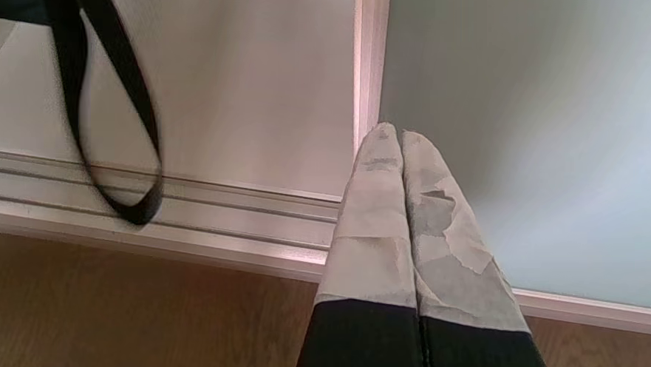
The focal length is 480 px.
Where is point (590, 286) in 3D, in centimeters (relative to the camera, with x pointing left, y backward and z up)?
(-26.7, -46.0, -10.4)

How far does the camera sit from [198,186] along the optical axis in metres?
0.606

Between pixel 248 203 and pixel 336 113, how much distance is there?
166mm

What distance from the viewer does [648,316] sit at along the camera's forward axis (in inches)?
21.06

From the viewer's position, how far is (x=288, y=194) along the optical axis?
597 mm

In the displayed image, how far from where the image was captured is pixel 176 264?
0.632 m

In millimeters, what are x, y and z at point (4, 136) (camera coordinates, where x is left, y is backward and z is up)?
(419, -637, 62)

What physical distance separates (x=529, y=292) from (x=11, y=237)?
0.659m

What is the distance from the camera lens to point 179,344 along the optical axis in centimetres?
59.2

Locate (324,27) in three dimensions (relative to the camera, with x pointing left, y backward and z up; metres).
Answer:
(0.000, -0.693, 0.231)

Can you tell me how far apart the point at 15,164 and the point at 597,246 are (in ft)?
2.201

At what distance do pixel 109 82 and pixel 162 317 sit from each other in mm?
323

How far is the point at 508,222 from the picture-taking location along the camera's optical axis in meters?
0.353

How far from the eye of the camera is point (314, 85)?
2.141 feet

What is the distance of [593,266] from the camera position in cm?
40.8

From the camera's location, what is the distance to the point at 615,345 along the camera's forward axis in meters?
0.603

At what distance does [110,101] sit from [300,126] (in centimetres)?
26.1

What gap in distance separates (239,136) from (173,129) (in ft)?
0.289
